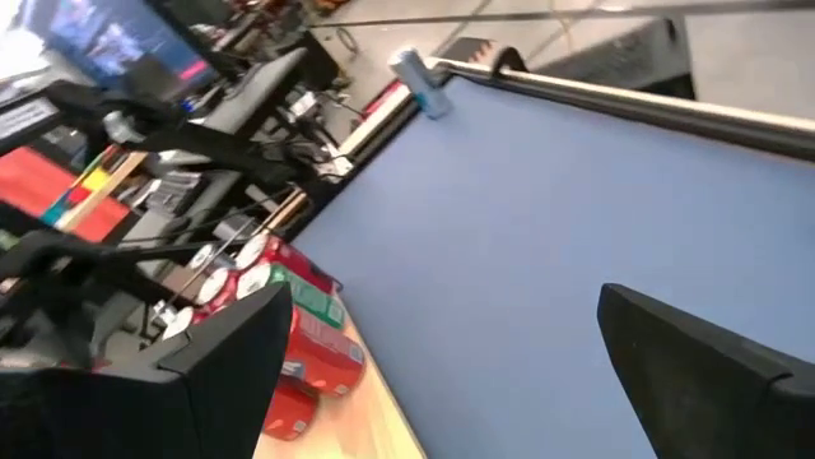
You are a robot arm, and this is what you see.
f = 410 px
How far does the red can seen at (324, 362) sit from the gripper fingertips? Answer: 34.9cm
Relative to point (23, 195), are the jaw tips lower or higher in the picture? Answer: lower
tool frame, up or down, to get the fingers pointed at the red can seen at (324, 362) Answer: down
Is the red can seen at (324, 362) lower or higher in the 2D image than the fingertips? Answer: lower
